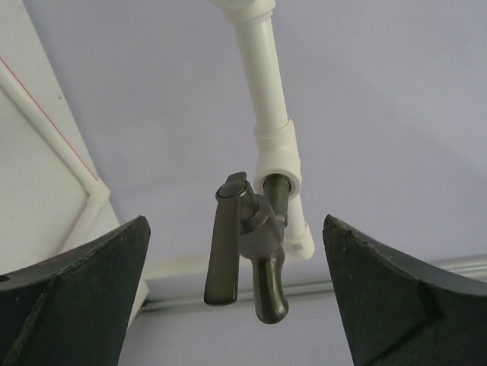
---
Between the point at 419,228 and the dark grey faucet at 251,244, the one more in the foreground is the dark grey faucet at 251,244.
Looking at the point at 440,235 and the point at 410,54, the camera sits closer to the point at 410,54.
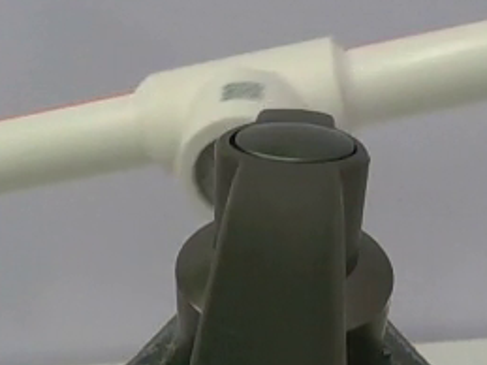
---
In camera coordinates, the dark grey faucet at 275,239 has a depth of 11 cm.
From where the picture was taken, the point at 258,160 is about 13 cm away.
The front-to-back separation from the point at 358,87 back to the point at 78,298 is 55 cm.
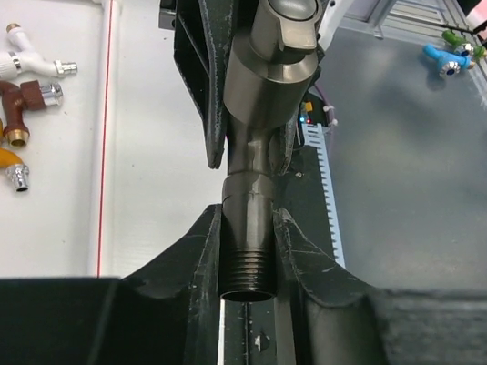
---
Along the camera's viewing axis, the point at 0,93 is 46 cm out.
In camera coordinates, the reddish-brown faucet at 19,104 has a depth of 44 cm.
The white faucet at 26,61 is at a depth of 48 cm.
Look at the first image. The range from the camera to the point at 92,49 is 53 cm.
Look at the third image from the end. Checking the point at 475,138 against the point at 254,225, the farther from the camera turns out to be the point at 475,138.
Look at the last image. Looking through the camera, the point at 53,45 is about 54 cm away.
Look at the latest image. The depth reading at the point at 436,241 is 52 cm.
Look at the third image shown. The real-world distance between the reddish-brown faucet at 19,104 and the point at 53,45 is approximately 15 cm.
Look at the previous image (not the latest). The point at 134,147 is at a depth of 23 cm.
